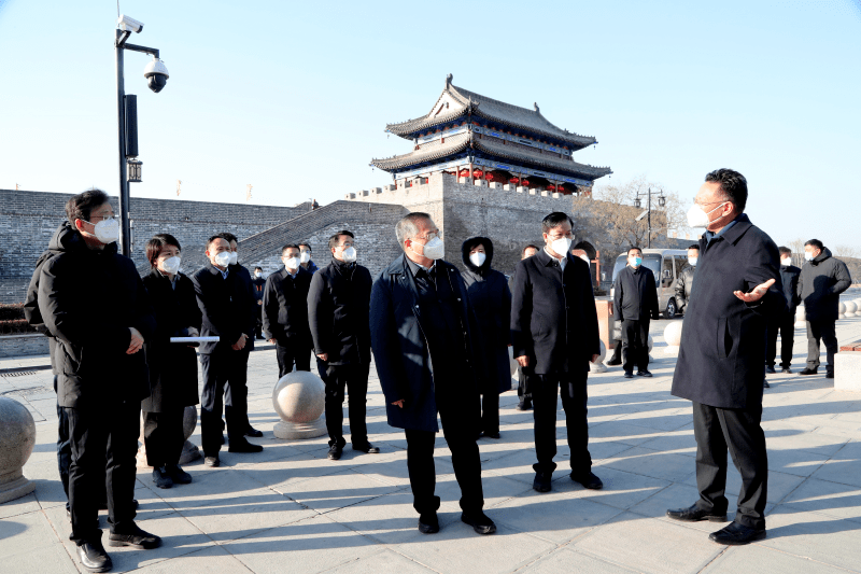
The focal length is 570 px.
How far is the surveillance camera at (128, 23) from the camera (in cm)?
695.3
